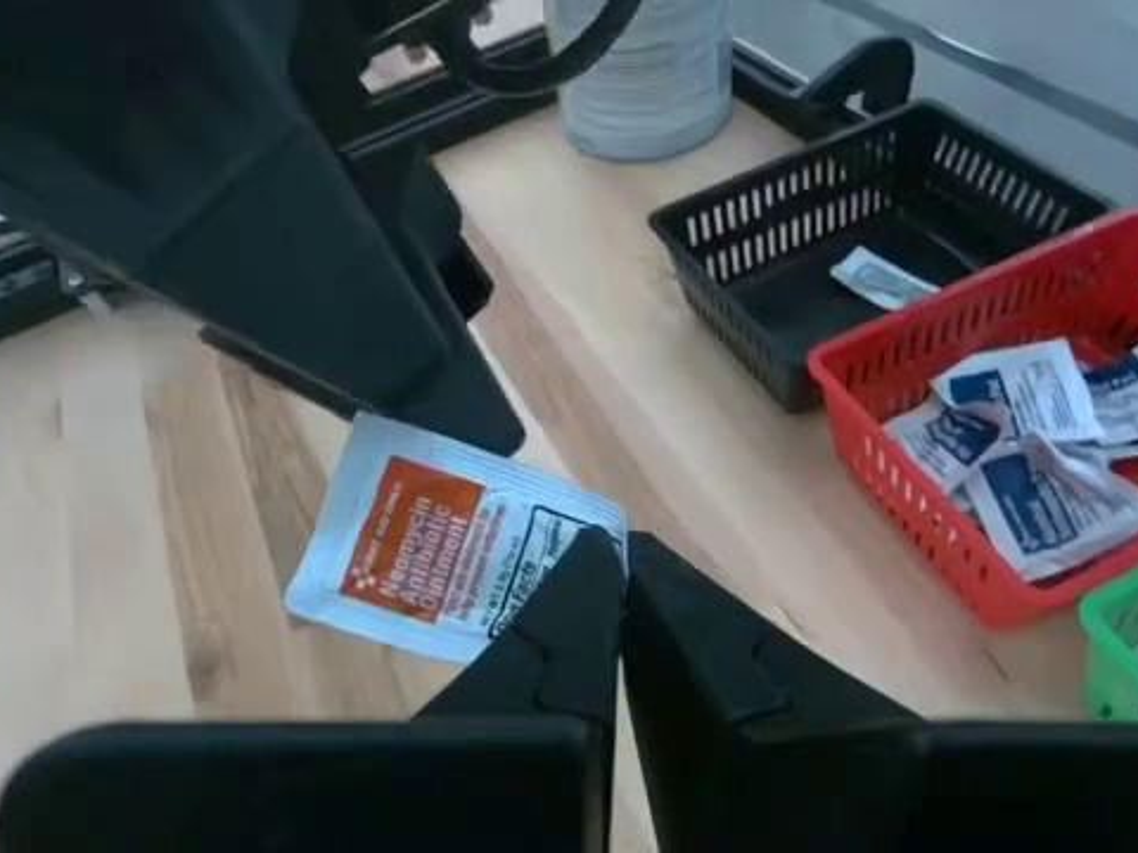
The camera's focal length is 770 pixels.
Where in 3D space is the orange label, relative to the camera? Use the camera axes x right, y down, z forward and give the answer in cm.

[-2.1, 2.1, 10.9]

